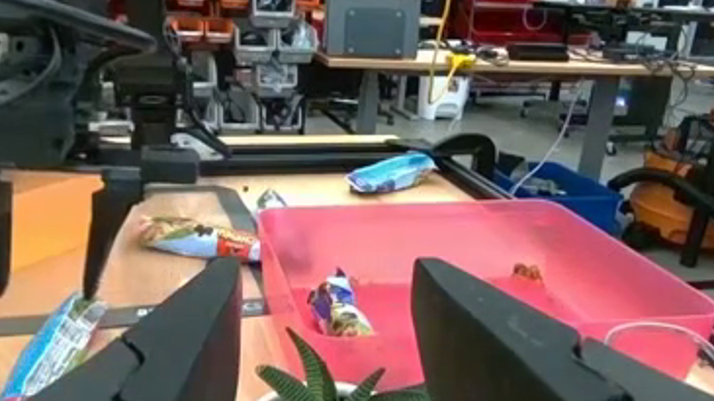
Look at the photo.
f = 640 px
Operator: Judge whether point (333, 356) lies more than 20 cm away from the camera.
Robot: yes
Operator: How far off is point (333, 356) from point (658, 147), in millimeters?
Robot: 2939 mm
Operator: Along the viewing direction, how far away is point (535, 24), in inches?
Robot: 186.7 in
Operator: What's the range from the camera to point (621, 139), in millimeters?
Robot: 4245 mm
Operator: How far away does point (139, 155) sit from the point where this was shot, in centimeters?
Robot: 35.9 cm
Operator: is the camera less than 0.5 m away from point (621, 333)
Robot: yes
